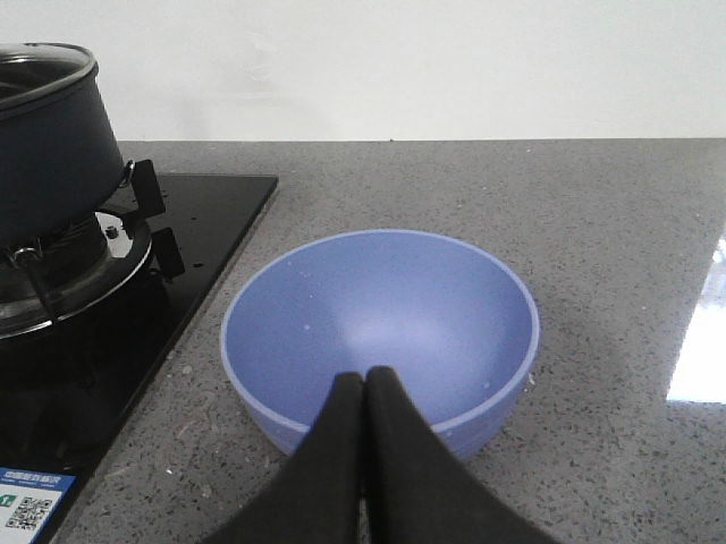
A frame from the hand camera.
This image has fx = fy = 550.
Question: Would you say pixel column 165, row 367 or pixel column 515, row 319 is farther from the camera? Reply in plain English.
Answer: Pixel column 165, row 367, it's more distant.

Question: distance from pixel column 165, row 367 to pixel column 331, row 479? Reply in plain English.
Answer: Roughly 302 mm in a straight line.

Question: Could you estimate how far pixel column 567, row 90 is from the camera? Reply in plain English.
Answer: Somewhere near 577 mm.

